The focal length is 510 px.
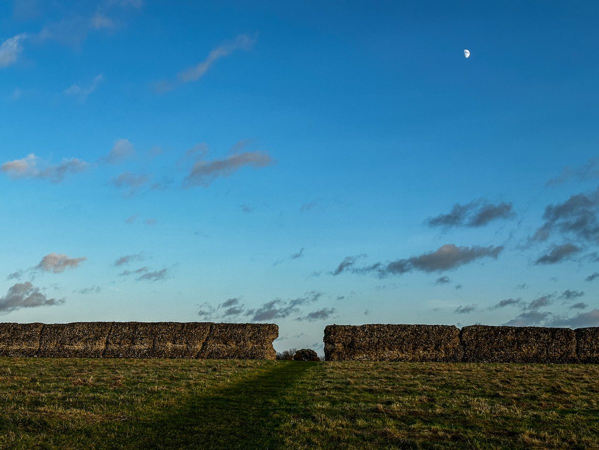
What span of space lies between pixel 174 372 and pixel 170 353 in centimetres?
1319

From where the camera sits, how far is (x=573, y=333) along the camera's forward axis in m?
31.2

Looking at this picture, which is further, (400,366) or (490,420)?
(400,366)

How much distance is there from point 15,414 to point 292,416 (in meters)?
6.45

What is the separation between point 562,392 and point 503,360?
15.2 m

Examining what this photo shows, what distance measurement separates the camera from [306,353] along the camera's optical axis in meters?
34.3

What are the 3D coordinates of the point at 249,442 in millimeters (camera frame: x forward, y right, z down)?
(10281, -996, 4351)

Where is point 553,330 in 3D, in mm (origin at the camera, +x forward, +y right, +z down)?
(31422, 15563, 6442)

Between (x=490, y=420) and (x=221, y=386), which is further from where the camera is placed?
(x=221, y=386)

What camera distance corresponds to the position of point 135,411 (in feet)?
42.0

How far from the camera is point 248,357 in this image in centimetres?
3275

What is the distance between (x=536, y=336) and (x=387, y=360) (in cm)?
924

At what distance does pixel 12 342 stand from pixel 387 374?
2855 cm

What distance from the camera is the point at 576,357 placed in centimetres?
3053

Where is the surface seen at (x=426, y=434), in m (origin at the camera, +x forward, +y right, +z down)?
(10.95, 2.72, 4.46)

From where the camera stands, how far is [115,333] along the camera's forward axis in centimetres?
3509

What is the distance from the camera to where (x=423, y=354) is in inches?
1245

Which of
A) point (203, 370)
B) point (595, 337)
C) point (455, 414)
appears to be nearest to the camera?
point (455, 414)

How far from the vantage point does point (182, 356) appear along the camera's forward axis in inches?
1307

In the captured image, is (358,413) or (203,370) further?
(203,370)

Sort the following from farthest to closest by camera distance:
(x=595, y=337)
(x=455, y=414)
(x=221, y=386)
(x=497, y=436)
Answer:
1. (x=595, y=337)
2. (x=221, y=386)
3. (x=455, y=414)
4. (x=497, y=436)

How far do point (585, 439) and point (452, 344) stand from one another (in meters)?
21.7

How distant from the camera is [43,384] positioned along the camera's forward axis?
1695 cm
